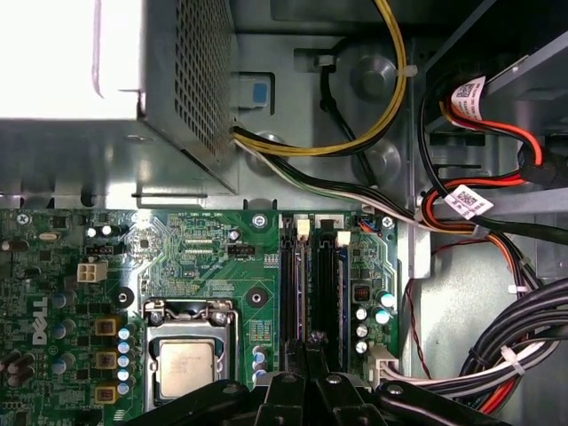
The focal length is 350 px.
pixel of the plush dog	not in this picture
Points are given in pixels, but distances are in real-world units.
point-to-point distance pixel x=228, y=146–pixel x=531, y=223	13.5 cm
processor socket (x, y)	x=187, y=364
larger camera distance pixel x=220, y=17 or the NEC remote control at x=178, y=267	not in this picture
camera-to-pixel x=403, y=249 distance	21.1 cm
